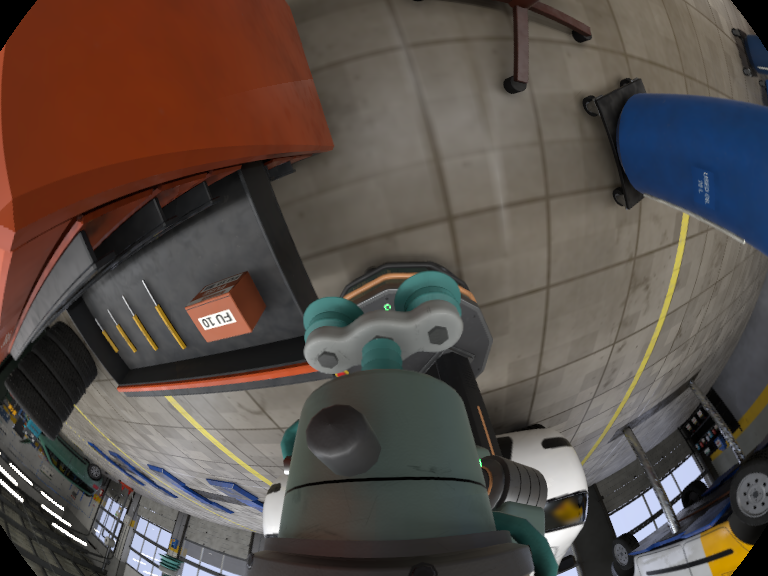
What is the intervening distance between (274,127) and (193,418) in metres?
2.13

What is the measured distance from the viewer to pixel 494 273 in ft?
3.27

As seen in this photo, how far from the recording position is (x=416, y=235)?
91.6cm

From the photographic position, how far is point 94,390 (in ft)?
4.93

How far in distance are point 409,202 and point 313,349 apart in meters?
0.82

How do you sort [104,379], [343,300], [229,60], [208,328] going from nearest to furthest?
[343,300] < [229,60] < [208,328] < [104,379]

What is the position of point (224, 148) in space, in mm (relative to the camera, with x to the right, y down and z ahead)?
(-113, -99, 152)

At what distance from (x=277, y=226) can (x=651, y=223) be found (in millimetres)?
1617

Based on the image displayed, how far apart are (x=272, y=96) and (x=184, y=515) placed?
10.65 m

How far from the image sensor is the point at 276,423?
4.795 feet

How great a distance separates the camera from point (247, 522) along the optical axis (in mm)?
3637

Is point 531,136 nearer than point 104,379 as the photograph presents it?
Yes

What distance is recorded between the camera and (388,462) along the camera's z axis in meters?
0.04

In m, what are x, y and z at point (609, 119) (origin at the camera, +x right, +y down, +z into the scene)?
(0.790, -0.590, 0.584)

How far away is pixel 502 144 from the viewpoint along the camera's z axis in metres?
0.76

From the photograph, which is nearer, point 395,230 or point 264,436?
point 395,230

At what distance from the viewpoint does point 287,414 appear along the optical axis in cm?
140.7

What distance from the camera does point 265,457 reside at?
5.696 ft

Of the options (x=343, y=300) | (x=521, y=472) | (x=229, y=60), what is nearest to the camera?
(x=343, y=300)

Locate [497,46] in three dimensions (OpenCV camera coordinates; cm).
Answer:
(37.2, -79.1, 58.4)

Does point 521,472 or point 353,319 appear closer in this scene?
point 353,319

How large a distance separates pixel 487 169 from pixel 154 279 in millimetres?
964

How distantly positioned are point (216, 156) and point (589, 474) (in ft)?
18.48
